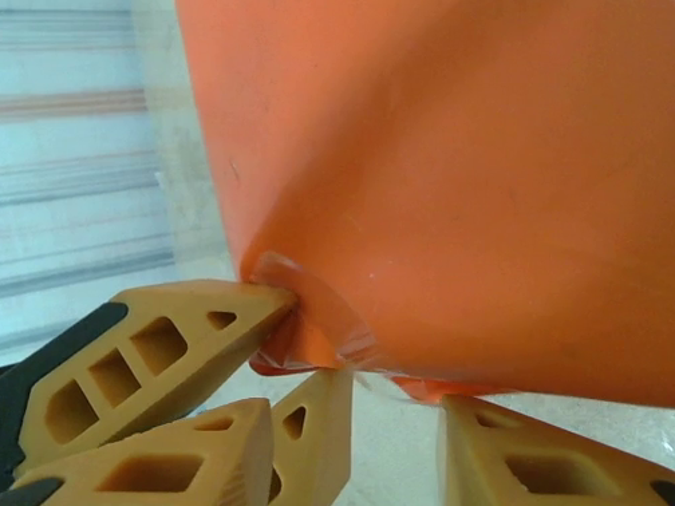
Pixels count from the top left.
> Work out how far the surface at (x=430, y=276) is from the camera's viewpoint. Measure in inches. Reply in plain English.
Estimated at 3.1 inches.
> I want to know how far the surface at (x=289, y=486) is from the camera. Measure in inches. Reply in plain English.
4.4 inches from the camera.
> Depth comparison between the surface at (x=417, y=263) and the surface at (x=110, y=138): which is farther? Reply in plain English.
Probably the surface at (x=110, y=138).
> The surface at (x=417, y=263) is how far from the surface at (x=289, y=486) in inches? Reply in plain English.
Approximately 2.4 inches.
> How much distance lies between the surface at (x=430, y=276) and the surface at (x=31, y=181), point to point in inches? Reply in plain English.
Roughly 29.0 inches.
